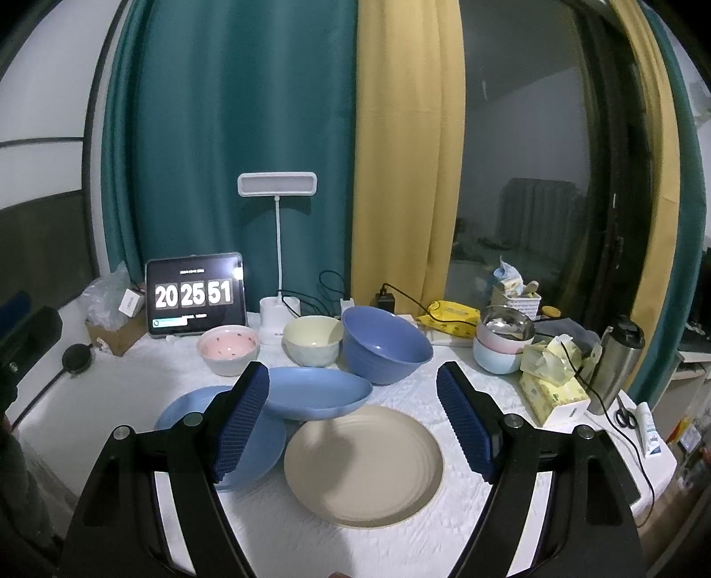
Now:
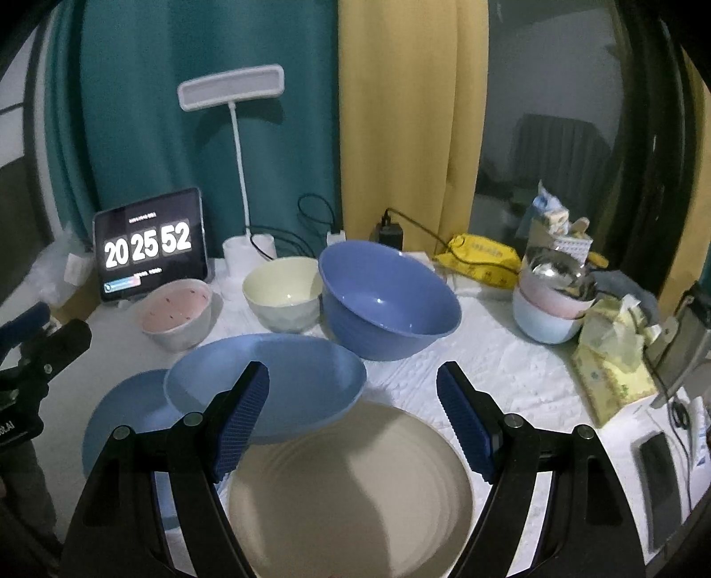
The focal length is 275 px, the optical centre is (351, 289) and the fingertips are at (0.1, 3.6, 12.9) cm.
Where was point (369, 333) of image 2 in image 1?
[374, 361]
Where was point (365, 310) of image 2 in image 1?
[372, 346]
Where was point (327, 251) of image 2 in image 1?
[345, 310]
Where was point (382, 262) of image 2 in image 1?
[383, 319]
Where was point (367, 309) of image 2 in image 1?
[373, 345]
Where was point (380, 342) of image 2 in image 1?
[381, 368]
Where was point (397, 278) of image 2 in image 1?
[392, 329]
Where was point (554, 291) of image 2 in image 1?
[502, 336]
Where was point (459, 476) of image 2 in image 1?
[435, 452]
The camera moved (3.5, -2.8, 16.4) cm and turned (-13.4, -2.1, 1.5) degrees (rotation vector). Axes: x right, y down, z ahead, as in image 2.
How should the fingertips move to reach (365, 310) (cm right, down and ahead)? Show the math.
In image 1: (372, 346)
Lens distortion: too large to triangulate
Depth ≈ 34.8 cm
Right of the camera = (x - centre x) · depth / focal length = (365 - 351) · 34.8 / 275 = 1.8 cm
Down from the camera = (y - centre y) · depth / focal length = (310 - 289) · 34.8 / 275 = 2.7 cm
Offset = (right, down, depth) - fingertips = (1.8, 2.7, 34.8) - (0.1, 3.6, 12.9) = (1.7, -0.9, 21.9) cm
Is that point where the fingertips would close? no
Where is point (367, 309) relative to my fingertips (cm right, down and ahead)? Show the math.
In image 1: (373, 345)
Lens distortion: too large to triangulate
Depth ≈ 35.0 cm
Right of the camera = (x - centre x) · depth / focal length = (367 - 351) · 35.0 / 275 = 2.0 cm
Down from the camera = (y - centre y) · depth / focal length = (309 - 289) · 35.0 / 275 = 2.5 cm
Offset = (right, down, depth) - fingertips = (2.0, 2.5, 35.0) - (0.1, 3.6, 12.9) = (1.9, -1.1, 22.1) cm
Is that point where the fingertips would close? no
